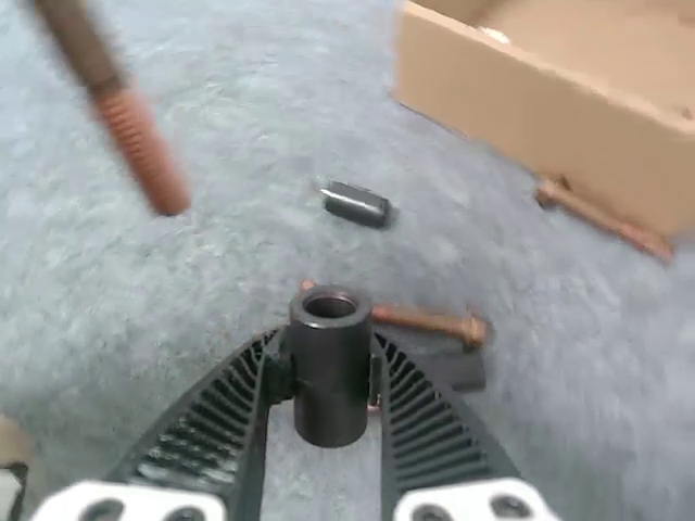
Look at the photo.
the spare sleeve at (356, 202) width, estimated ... 1.9 centimetres
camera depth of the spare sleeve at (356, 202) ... 26.8 centimetres
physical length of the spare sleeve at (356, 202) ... 4.1 centimetres
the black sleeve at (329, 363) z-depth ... 11.4 centimetres
